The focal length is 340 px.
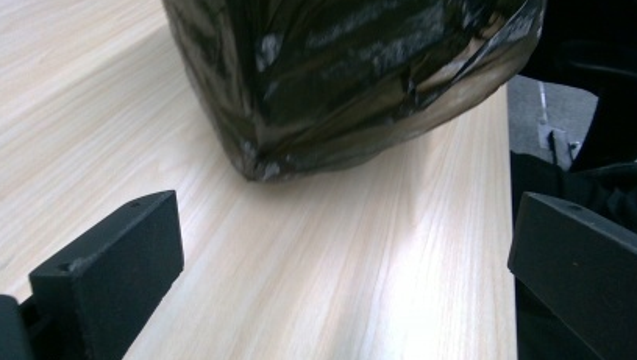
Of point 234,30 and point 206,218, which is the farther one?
point 206,218

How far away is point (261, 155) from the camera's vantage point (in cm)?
19.5

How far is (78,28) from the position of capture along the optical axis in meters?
0.35

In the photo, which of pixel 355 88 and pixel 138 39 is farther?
pixel 138 39

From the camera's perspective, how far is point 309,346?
17.8 centimetres

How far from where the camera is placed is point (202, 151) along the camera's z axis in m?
0.26

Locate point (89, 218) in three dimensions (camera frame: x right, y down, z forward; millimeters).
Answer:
(-142, 24, 208)

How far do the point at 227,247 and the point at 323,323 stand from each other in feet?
0.24

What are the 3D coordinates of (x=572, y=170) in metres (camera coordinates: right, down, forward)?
(0.406, -0.015, 0.542)

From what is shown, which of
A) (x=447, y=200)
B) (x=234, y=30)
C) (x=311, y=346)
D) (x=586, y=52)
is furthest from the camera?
(x=586, y=52)

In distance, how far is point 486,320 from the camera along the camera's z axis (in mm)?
198

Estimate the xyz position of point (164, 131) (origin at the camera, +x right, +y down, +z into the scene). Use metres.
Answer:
(-0.121, -0.038, 0.265)

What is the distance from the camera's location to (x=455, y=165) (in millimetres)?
278

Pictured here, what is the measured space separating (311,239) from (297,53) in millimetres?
114

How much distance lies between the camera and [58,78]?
29.1 cm

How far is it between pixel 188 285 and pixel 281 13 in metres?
0.15

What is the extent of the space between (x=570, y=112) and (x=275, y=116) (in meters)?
1.87

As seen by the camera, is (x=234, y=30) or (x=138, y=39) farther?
(x=138, y=39)

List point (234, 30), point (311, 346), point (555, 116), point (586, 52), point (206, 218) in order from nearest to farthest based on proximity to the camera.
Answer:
point (234, 30) < point (311, 346) < point (206, 218) < point (586, 52) < point (555, 116)

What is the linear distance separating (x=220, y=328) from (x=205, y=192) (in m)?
0.09

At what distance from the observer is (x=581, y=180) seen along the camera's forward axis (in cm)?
42.7

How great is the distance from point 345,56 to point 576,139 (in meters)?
1.69

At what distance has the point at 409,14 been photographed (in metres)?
0.15
